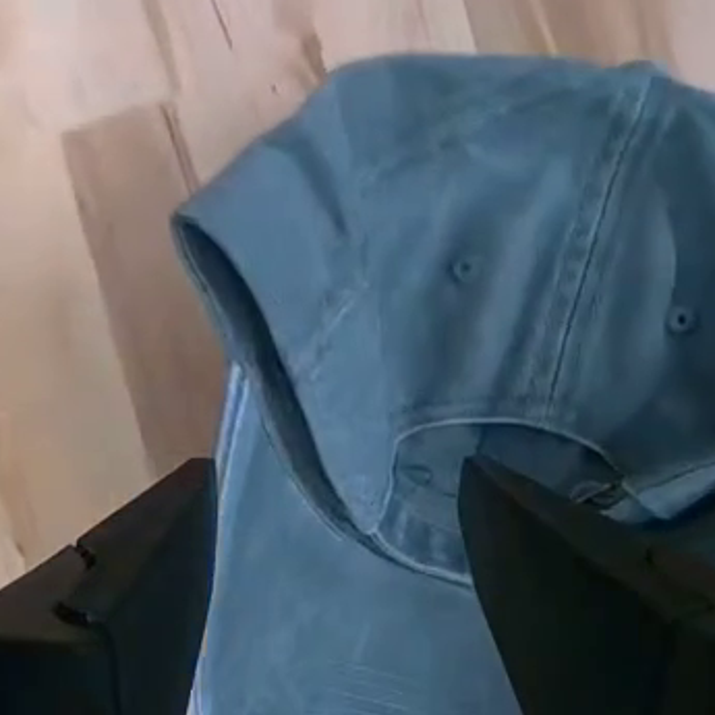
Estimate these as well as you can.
For the jaws to reach the hat seen at (548, 266), they need to travel 6.4 centimeters to the right, 1.5 centimeters up and 9.4 centimeters forward.
